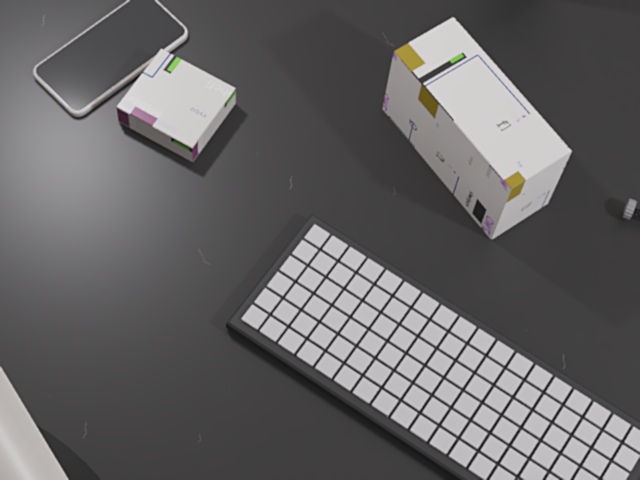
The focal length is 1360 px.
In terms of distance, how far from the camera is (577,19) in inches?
52.76

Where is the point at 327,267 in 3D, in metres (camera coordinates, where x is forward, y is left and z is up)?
(1.186, -0.007, -0.024)

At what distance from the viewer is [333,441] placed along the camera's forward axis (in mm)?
1134

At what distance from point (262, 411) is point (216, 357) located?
0.062 m

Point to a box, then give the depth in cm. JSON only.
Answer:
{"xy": [473, 127], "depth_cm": 116.3}

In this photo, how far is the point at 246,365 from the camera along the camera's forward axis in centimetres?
115.9

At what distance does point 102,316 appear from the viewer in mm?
1170

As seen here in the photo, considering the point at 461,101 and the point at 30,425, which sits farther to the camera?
the point at 461,101

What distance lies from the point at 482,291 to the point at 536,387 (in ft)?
0.336

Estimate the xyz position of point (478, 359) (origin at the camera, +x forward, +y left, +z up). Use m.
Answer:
(1.157, -0.135, -0.101)

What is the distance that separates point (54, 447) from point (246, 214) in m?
0.361

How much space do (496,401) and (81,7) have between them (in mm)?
547

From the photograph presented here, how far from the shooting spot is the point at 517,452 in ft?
3.693

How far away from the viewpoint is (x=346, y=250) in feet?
3.928

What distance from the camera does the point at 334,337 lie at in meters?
1.160

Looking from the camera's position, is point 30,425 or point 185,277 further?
point 185,277

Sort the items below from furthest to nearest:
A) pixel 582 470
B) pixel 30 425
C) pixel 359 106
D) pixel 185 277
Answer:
pixel 359 106 > pixel 185 277 > pixel 582 470 > pixel 30 425

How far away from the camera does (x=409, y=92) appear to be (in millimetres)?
1210
